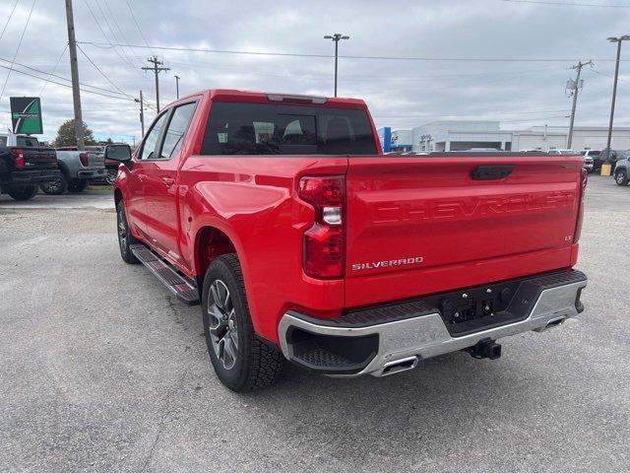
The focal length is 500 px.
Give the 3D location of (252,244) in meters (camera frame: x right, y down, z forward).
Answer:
(-0.34, 0.04, 2.67)

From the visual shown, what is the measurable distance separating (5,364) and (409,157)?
326cm

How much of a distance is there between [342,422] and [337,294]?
1.00 meters

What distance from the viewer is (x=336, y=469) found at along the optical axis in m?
2.47

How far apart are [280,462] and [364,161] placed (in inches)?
61.7

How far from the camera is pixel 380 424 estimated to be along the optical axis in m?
2.88

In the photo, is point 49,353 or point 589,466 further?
point 49,353

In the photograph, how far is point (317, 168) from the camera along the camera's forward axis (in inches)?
88.7

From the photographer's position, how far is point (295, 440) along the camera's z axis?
272 cm

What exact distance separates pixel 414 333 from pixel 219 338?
58.3 inches

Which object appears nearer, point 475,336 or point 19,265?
point 475,336

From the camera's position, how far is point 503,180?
274 centimetres

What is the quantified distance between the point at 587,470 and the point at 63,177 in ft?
55.2

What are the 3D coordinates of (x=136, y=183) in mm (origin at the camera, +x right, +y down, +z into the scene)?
(-1908, -563, 5316)

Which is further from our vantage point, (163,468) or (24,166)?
(24,166)

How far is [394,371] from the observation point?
2439mm

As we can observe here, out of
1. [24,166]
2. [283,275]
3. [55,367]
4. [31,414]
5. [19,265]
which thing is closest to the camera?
[283,275]

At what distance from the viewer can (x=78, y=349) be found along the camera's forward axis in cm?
391

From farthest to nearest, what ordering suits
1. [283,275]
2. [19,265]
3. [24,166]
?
[24,166]
[19,265]
[283,275]

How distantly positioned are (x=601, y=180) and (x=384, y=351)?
30.2 meters

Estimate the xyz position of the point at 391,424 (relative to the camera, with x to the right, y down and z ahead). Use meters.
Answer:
(0.44, 1.09, 2.88)

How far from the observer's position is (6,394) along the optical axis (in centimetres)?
318

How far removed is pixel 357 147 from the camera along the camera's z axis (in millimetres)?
4754
